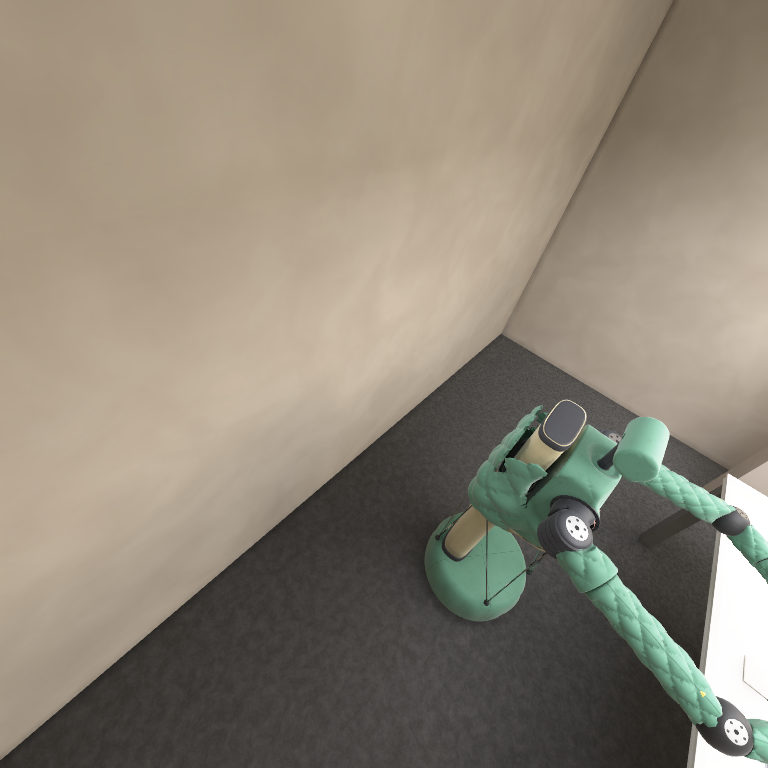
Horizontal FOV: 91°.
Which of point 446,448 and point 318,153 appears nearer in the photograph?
point 318,153

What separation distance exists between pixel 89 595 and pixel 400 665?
52.64 inches

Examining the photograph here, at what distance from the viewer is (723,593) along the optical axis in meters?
1.513

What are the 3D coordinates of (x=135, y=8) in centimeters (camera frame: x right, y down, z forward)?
(-35.2, -53.2, 52.9)

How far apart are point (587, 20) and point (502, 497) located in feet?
6.396

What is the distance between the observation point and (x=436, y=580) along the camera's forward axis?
75.85 inches

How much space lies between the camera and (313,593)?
6.238ft

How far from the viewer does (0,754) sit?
4.358ft

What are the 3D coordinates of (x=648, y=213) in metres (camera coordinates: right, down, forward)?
(1.876, -1.209, 2.644)

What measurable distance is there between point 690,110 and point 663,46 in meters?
0.405

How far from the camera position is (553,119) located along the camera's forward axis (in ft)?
5.967

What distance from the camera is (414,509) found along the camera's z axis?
7.620 feet

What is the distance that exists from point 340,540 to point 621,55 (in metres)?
3.070

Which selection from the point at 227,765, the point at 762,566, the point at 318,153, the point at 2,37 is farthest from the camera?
the point at 227,765

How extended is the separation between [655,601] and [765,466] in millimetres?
1132

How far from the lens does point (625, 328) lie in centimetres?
308.2

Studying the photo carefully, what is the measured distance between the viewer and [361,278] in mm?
1344

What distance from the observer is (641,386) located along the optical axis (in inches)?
126.47

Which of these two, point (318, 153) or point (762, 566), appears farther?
point (762, 566)

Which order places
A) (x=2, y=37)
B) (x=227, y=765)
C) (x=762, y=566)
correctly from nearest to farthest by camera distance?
(x=2, y=37), (x=762, y=566), (x=227, y=765)

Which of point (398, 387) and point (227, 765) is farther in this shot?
point (398, 387)

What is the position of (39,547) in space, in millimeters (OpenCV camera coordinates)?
(-868, 412, 939)

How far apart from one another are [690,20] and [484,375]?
2487 millimetres
